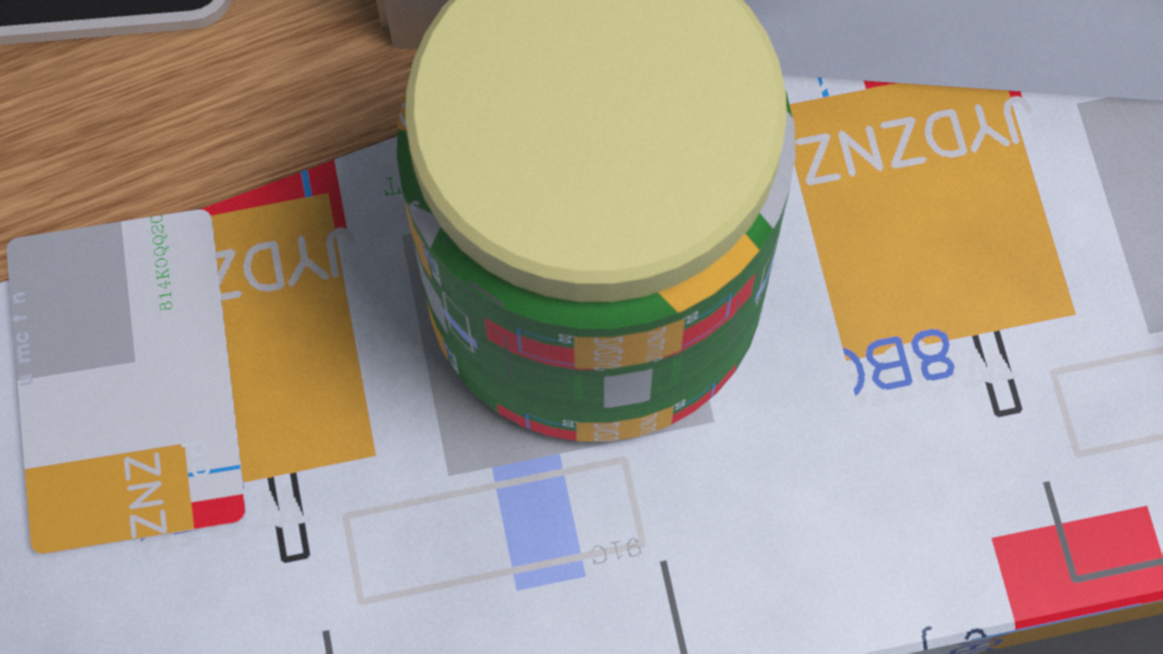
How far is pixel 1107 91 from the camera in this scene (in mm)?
558

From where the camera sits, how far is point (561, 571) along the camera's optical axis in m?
0.521

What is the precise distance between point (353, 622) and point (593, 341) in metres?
0.113

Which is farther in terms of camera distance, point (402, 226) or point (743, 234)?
point (402, 226)

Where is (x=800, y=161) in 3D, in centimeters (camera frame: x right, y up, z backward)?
(5.9, 4.4, -55.7)

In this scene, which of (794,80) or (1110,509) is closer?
(1110,509)

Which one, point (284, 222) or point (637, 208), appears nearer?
point (637, 208)

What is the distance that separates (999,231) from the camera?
0.550 meters

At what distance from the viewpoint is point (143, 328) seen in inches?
21.27

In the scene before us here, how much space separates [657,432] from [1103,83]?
0.499ft

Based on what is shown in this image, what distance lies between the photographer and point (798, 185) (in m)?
0.555

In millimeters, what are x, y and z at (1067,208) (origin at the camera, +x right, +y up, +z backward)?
(129, 31, -552)

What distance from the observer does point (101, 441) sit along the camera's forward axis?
53.0 centimetres

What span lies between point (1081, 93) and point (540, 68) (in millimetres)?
187

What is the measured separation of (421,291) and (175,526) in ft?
0.286

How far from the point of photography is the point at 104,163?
556 millimetres

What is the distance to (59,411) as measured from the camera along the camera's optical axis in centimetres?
53.3
